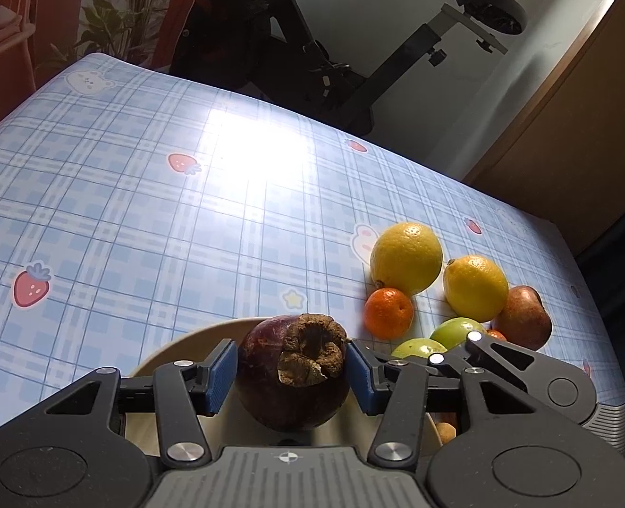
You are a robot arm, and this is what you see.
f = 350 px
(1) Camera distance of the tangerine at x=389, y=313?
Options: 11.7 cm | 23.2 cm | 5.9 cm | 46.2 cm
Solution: 23.2 cm
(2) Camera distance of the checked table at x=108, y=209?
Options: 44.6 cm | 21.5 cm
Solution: 21.5 cm
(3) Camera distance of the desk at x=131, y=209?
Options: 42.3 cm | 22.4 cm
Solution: 22.4 cm
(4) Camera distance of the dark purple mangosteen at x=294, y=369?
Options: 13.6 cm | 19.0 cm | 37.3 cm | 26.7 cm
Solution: 13.6 cm
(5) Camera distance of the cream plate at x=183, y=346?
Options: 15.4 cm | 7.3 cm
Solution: 15.4 cm
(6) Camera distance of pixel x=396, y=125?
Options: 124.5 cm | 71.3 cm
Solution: 124.5 cm
